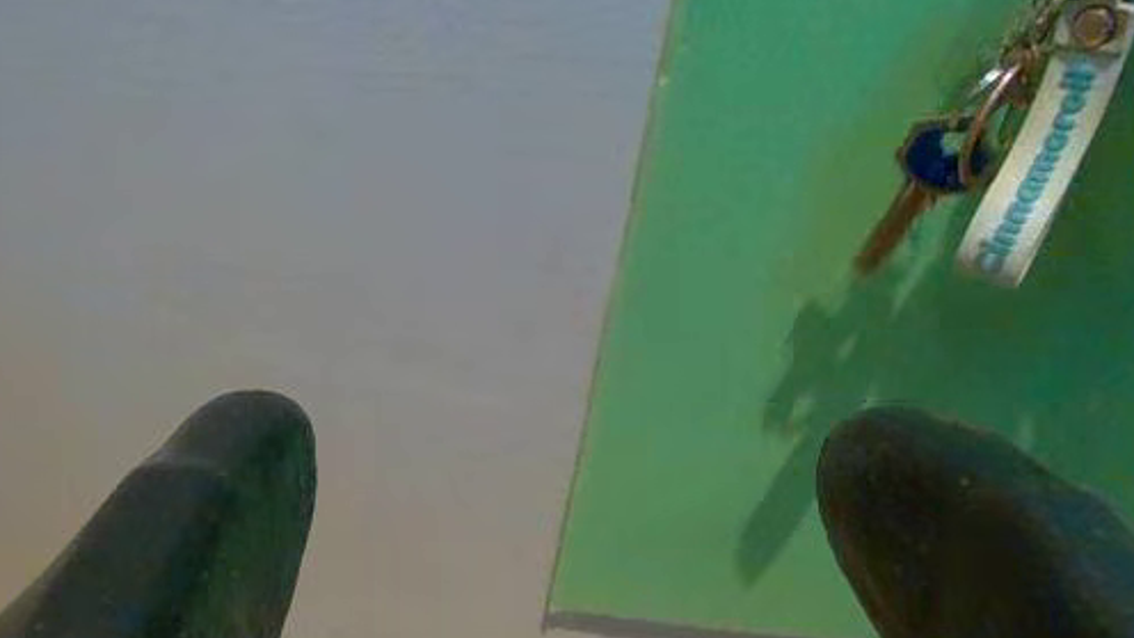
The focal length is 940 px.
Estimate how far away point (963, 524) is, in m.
0.078
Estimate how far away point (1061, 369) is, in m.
0.303
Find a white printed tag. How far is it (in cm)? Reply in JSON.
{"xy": [1073, 74], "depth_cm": 22.2}
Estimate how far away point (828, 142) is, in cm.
25.0
